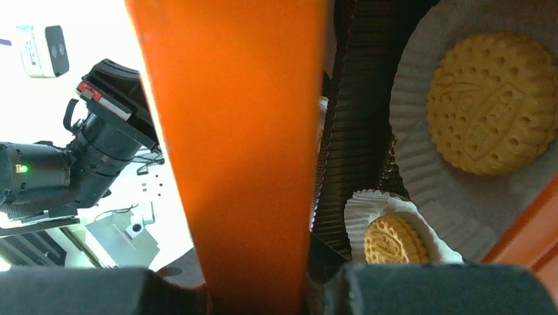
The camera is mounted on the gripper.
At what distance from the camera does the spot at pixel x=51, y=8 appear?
About 606 mm.
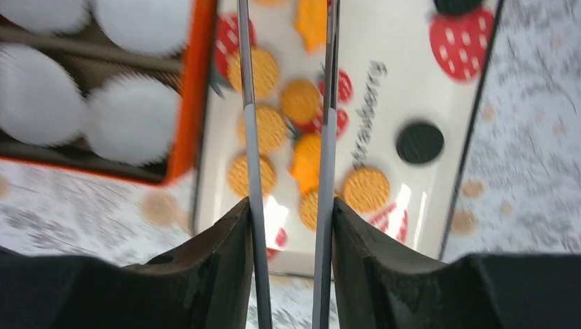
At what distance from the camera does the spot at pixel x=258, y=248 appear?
About 128 mm.
